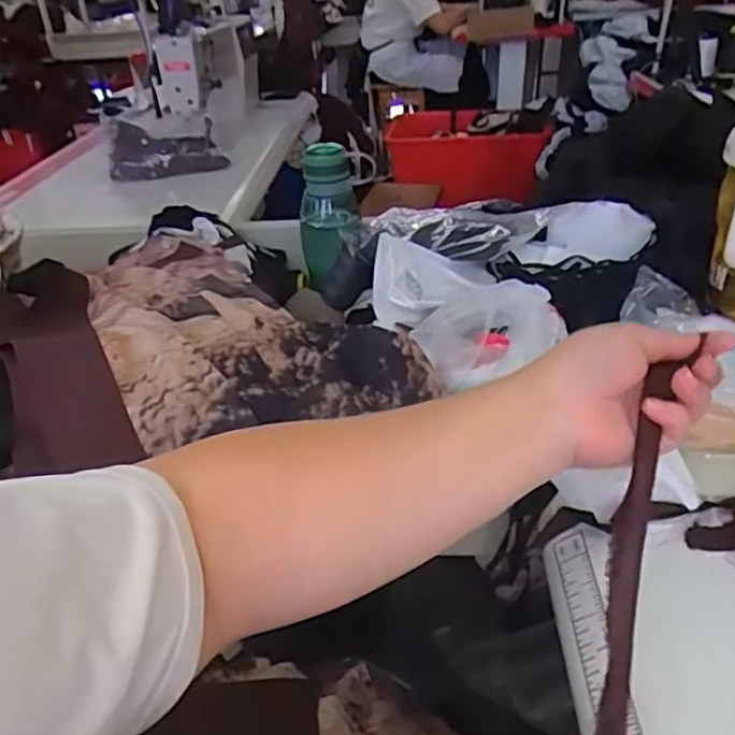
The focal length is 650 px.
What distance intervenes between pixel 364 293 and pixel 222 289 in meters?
0.23

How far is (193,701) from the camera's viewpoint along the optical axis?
0.62 m

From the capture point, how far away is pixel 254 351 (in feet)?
2.07

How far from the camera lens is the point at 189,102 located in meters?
1.46

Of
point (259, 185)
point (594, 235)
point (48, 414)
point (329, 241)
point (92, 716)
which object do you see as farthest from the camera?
point (259, 185)

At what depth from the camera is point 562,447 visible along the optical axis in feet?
1.14

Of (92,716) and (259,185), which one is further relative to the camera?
(259,185)

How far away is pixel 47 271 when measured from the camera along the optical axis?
728 millimetres

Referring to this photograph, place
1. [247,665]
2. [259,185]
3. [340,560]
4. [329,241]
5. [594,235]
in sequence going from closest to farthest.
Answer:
[340,560], [247,665], [594,235], [329,241], [259,185]

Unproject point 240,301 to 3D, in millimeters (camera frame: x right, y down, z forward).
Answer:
(-148, -75, 759)

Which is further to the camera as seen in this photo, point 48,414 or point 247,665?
point 247,665

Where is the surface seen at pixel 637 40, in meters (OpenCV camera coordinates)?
(0.860, -1.039, 2.175)

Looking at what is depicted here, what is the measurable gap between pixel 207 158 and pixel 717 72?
128.7 cm

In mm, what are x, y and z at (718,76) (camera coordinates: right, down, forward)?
(856, -707, 1665)

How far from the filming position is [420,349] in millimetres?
644

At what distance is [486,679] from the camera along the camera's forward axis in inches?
44.42

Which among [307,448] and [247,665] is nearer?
[307,448]

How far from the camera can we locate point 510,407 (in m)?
0.34

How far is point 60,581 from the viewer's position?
220mm

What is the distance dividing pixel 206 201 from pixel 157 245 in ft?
1.62

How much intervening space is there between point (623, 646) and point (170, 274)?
657mm

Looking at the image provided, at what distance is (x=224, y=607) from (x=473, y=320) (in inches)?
16.17

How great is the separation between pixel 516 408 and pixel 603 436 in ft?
0.17
